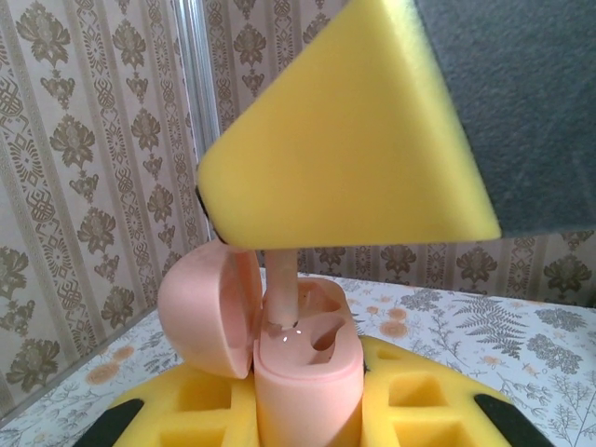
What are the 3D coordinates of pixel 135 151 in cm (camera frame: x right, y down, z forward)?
(-28.1, -12.3, 61.2)

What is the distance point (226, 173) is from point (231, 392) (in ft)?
0.131

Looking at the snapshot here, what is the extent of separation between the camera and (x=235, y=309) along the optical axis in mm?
66

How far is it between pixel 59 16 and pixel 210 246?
1.889ft

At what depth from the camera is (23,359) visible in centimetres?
46.5

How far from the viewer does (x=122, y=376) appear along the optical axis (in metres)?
0.477

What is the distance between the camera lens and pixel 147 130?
63.2 cm

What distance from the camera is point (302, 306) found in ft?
0.259

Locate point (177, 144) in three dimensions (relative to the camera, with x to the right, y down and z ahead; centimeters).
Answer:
(-24.2, -15.5, 70.6)

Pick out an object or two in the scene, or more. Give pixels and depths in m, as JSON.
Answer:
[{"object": "pink charging case", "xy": [306, 372], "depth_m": 0.058}]

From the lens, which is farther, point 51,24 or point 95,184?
point 95,184

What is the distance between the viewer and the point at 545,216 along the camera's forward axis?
4.3 cm

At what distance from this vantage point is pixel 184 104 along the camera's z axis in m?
0.718

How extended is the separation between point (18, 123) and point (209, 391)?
1.707 feet

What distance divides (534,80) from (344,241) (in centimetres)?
2.9

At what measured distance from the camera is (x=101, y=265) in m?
0.564

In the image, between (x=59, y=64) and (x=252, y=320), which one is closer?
(x=252, y=320)

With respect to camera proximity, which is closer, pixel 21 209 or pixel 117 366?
pixel 21 209
